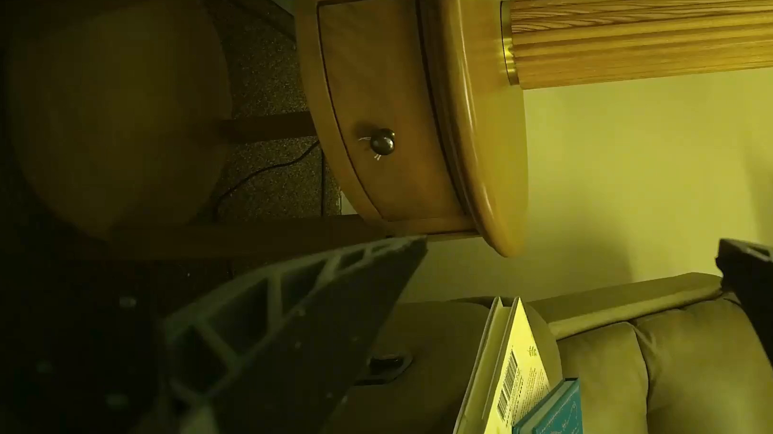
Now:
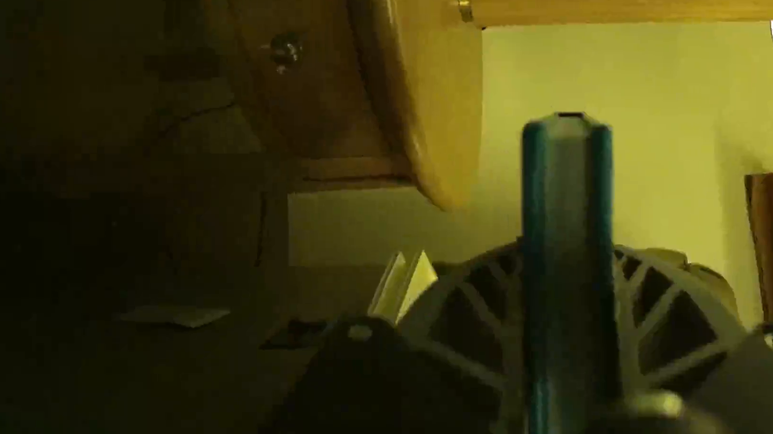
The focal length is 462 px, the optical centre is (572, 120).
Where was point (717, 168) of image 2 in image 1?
[748, 191]
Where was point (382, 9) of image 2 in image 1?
[462, 108]
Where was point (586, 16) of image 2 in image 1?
[618, 76]
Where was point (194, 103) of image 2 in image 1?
[259, 161]
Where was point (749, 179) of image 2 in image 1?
out of view
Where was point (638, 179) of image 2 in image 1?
[672, 206]
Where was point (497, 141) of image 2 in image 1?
[535, 177]
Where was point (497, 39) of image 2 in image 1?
hidden
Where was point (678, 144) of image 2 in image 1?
[709, 170]
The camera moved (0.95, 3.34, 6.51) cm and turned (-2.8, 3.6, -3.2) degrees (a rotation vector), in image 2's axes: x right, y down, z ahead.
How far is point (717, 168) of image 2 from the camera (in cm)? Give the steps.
Match in image 1: (748, 191)
Lens distortion: small
With the camera's turn undone = (748, 191) rotated by (2.8, -3.6, 3.2) degrees = (711, 175)
Shift in y = 175 - 168 = 7 px, too small to triangulate
Estimated depth: about 134.3 cm
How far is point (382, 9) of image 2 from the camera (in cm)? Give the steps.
Match in image 1: (462, 108)
Lens distortion: small
With the camera's turn undone = (462, 108) rotated by (2.8, -3.6, 3.2) degrees = (432, 78)
Shift in y = 78 - 9 = 69 px
Pixels from centre = 78 - 120 = -42 px
Depth = (focal length * move down - pixels from centre * move ahead) / shift = (462 * 3.34 - (-42) * 6.51) / 69 = (1543.08 - (-273.42)) / 69 = 1816.5 / 69 = 26.3 cm
